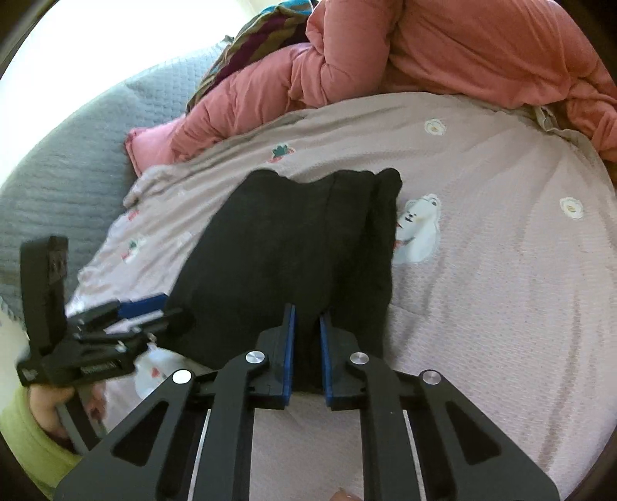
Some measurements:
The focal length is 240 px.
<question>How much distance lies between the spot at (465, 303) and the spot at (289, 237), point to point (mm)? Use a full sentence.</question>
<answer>The distance from the spot at (465, 303) to the spot at (289, 237) is 143 millimetres.</answer>
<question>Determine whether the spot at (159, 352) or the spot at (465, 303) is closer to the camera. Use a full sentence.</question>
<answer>The nearer to the camera, of the spot at (159, 352) and the spot at (465, 303), is the spot at (465, 303).</answer>
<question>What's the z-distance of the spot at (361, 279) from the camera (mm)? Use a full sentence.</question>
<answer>As far as I can tell, the spot at (361, 279) is 162 millimetres from the camera.</answer>
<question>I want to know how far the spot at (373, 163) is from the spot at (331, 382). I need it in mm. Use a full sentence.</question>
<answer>Measured point to point, the spot at (373, 163) and the spot at (331, 382) are 290 millimetres apart.</answer>
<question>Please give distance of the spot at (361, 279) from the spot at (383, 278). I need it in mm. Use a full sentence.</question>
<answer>The 3D distance between the spot at (361, 279) and the spot at (383, 278) comes to 20 millimetres.</answer>
